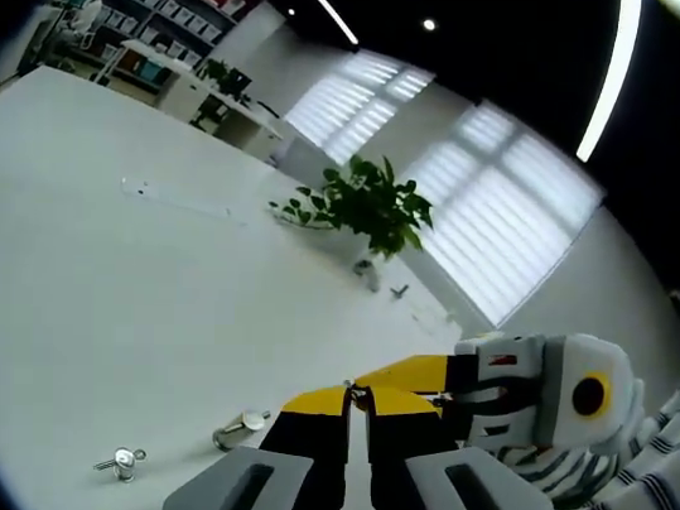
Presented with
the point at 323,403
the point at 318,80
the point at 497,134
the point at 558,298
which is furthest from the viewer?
the point at 318,80

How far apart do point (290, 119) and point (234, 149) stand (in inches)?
128.88

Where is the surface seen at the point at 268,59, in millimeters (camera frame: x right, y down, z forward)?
(-1482, -3906, 4178)

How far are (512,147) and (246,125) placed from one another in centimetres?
300.4

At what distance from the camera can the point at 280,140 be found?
9.933ft

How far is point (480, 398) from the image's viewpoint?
0.415 feet

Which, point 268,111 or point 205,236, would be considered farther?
point 268,111

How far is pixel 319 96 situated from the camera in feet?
11.814

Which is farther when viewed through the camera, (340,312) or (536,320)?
(536,320)

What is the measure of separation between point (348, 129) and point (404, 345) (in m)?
3.117

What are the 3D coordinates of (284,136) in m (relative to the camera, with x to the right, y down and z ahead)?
(-0.811, -1.704, 3.550)

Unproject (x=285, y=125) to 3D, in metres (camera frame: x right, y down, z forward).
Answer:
(-0.830, -1.949, 3.651)

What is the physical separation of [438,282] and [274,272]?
2.067m

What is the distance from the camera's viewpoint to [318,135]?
11.185ft

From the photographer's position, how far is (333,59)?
370.0cm

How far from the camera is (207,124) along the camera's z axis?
10.214 ft

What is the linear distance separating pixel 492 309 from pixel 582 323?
2.987 feet

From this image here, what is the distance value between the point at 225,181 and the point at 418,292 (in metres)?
1.229

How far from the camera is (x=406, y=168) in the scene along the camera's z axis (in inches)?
105.03

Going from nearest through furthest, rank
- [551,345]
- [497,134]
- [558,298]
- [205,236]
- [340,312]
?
[551,345]
[205,236]
[340,312]
[558,298]
[497,134]

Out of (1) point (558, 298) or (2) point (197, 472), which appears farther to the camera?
(1) point (558, 298)

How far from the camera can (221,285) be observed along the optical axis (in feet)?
1.207

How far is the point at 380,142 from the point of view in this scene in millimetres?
2882
